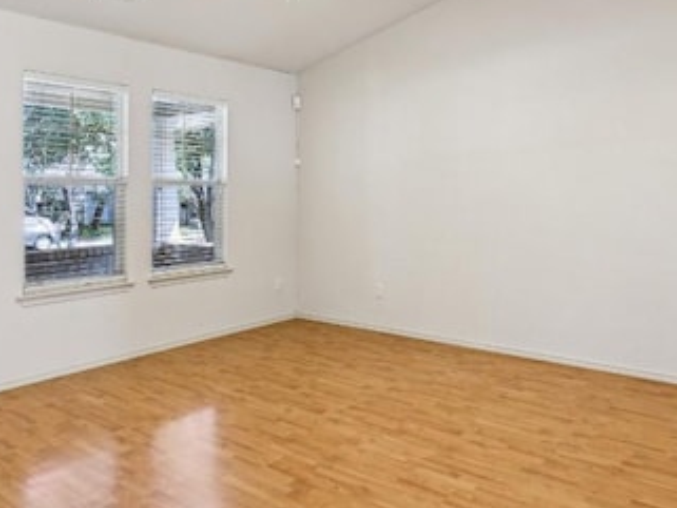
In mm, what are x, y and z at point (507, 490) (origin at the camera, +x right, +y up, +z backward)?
(753, -1021, -2726)

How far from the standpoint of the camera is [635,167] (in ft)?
13.1

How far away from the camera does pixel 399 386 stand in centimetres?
417

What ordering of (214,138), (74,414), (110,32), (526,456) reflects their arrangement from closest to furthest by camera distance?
(526,456)
(74,414)
(110,32)
(214,138)

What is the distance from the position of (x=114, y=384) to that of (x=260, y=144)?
2510mm

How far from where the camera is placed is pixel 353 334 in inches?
223

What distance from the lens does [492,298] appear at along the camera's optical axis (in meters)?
4.87

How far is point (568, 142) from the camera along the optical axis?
4.30 meters

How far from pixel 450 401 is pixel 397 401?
328 mm

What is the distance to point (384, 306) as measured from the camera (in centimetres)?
565

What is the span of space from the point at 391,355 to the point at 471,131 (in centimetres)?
193

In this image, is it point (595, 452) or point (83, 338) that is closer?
point (595, 452)

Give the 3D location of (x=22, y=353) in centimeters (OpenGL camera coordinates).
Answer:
(-209, -63, -447)

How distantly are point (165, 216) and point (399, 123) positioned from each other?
216cm

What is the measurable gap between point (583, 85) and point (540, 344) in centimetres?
199

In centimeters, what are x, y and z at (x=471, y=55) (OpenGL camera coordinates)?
(111, 165, -480)

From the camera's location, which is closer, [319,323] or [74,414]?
[74,414]

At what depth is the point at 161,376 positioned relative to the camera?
4583 millimetres

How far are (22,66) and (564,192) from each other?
12.8 feet

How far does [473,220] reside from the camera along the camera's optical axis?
4930 mm

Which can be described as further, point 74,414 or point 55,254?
point 55,254

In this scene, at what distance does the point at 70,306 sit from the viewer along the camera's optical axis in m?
4.69

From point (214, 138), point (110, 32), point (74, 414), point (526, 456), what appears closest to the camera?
point (526, 456)
